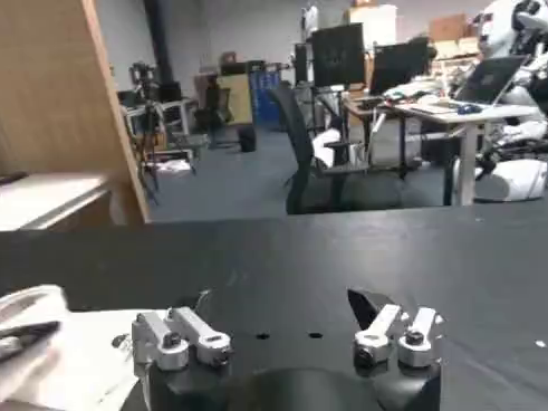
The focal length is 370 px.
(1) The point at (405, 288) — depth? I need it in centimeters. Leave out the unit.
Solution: 43.5
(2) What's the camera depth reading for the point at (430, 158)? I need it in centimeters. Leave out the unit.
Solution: 381.4
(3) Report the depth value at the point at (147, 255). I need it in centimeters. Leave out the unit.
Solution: 59.3
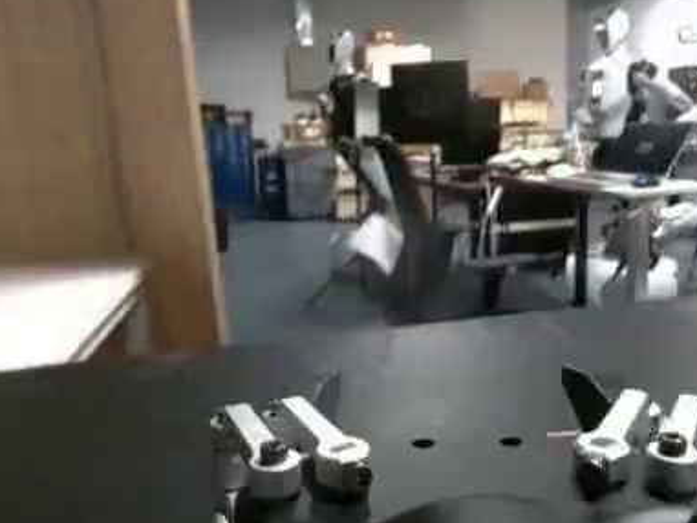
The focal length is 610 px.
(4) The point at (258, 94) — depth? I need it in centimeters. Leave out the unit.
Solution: 695.2
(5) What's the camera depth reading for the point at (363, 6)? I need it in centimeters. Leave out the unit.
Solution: 661.3
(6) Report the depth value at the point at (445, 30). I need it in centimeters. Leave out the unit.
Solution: 650.4
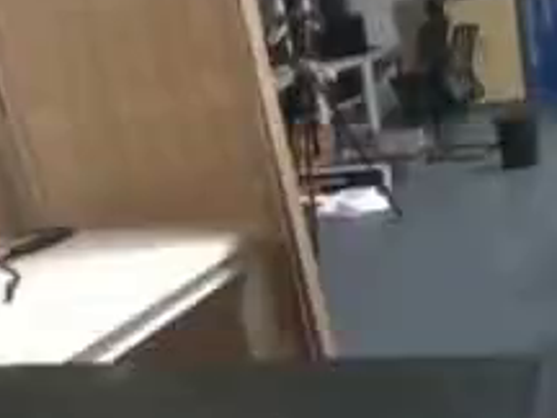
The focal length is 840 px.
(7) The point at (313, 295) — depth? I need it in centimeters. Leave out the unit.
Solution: 127.1
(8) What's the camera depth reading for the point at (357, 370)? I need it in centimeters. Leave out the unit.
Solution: 72.0
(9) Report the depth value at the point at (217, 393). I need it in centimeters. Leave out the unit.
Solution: 73.4
